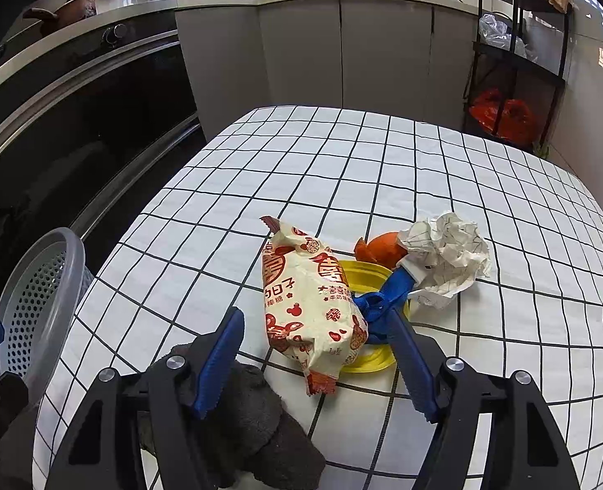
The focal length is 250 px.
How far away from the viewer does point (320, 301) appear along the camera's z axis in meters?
0.116

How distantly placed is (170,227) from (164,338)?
4.76 inches

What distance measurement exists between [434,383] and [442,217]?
0.329 ft

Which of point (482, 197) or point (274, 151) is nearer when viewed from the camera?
point (482, 197)

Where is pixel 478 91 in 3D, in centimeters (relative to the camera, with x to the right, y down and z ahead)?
(68.7, -62.2, 67.9)

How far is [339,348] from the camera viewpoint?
9.4 cm

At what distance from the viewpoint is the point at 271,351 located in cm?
14.6

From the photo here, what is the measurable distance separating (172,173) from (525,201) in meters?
0.805

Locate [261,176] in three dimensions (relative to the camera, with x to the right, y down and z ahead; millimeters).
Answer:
(-45, -77, 275)

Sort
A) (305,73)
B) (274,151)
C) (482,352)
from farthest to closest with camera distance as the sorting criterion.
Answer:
1. (305,73)
2. (274,151)
3. (482,352)

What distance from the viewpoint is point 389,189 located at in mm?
238

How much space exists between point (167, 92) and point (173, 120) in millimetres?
91

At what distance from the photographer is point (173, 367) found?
0.226ft

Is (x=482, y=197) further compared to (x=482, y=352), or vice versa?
(x=482, y=197)

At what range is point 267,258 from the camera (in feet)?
0.495

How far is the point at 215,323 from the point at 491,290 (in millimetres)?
206

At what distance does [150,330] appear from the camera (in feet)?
0.527

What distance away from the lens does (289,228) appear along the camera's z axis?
15.5 centimetres

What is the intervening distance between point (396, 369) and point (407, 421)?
0.033 m

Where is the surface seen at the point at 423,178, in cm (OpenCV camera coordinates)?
(13.2, -7.4, 24.7)

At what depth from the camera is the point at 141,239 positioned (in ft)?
0.750

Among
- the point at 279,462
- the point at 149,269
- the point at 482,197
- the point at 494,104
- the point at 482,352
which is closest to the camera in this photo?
the point at 279,462

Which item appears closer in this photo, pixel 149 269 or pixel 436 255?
pixel 436 255
